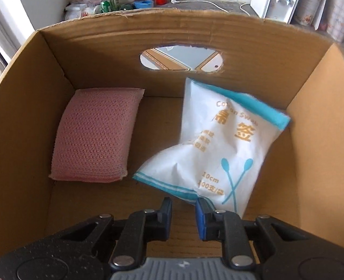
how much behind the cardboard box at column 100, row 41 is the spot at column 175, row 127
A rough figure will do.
5 cm
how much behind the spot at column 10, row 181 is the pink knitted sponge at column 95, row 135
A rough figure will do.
6 cm
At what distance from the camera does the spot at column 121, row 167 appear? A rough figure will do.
17 cm
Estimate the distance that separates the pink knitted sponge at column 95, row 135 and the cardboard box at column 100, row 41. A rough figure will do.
9 cm
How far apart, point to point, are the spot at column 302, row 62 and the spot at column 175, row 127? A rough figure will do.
15 cm
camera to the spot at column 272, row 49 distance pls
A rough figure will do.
16 cm
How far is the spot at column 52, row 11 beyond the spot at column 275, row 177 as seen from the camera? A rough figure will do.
82 cm
